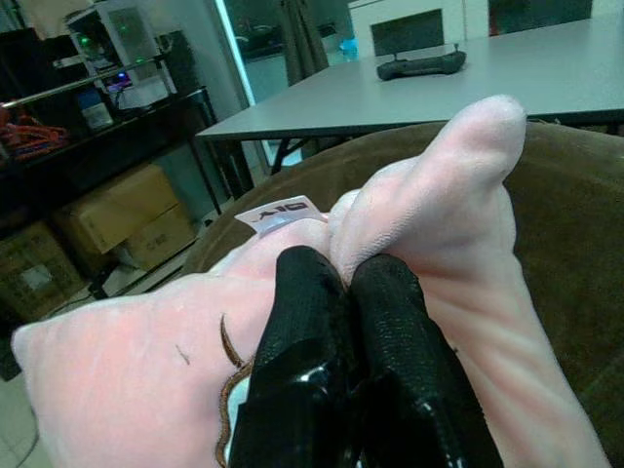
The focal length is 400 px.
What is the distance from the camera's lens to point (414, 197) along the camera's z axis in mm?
90

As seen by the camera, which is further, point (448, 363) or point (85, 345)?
point (85, 345)

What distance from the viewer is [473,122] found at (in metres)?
0.088

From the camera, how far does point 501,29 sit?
3.512 feet

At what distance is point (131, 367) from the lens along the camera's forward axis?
15.3cm

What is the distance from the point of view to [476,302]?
11.1 centimetres

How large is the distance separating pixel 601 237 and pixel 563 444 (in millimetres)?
316

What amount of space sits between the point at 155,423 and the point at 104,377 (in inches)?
1.51

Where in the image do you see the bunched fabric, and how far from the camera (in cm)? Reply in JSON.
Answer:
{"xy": [439, 185], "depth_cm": 8.9}

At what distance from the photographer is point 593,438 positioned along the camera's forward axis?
0.380 feet

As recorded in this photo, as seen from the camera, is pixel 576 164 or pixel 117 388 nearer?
pixel 117 388

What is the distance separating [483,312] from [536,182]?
0.370 metres

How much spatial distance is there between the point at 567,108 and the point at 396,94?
0.360 metres

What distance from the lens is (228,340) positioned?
0.428 feet

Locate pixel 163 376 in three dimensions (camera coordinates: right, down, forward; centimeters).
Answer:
(-5.3, 5.1, 14.0)

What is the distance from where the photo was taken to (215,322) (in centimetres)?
13.6

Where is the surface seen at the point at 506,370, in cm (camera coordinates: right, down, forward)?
(5.5, 3.9, 11.2)

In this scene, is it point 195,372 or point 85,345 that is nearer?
point 195,372
